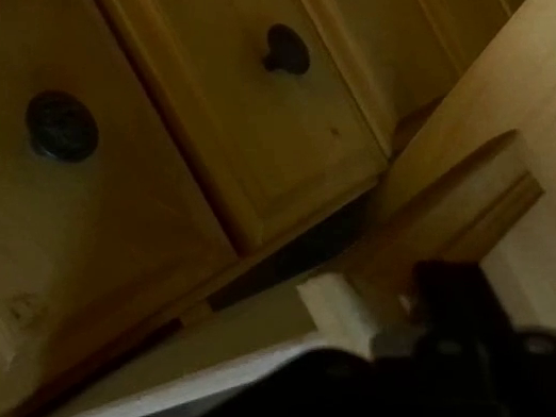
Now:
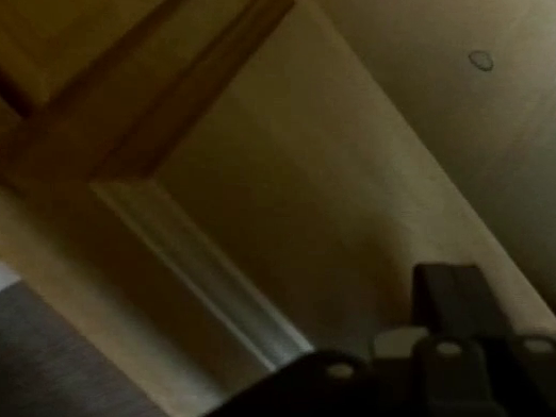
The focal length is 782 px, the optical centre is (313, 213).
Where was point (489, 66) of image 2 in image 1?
out of view
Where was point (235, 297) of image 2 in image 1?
out of view
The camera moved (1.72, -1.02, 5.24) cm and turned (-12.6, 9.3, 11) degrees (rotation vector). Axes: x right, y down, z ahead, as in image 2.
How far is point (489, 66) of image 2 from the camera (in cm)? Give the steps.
Same point in image 1: out of view, so can't triangulate
Depth ≈ 41.4 cm
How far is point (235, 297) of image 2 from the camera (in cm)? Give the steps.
Same point in image 1: out of view, so can't triangulate
Depth ≈ 15.2 cm
